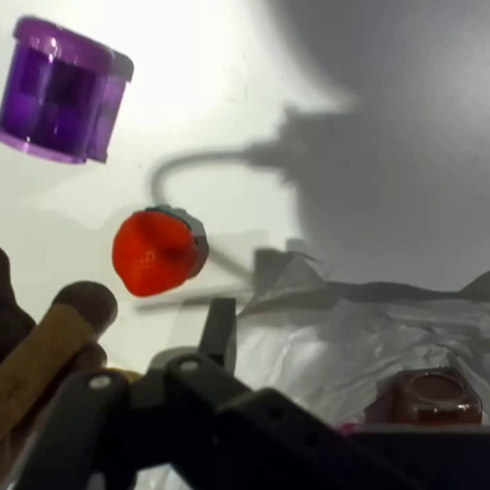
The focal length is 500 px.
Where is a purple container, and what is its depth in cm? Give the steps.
Pixel: (55, 91)
Opposite edges: (40, 157), (79, 34)
Size in the image = √((79 − 40)² + (157 − 34)²) = 129 px
Actual size ≈ 6.1 cm
Depth = focal length × actual size ÷ size in the image = 500 × 6.1 ÷ 129 = 23.6 cm
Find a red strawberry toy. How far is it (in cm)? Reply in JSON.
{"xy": [153, 252], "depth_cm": 26.1}
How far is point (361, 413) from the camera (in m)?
0.332
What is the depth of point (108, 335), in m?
0.318
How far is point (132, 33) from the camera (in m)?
0.265
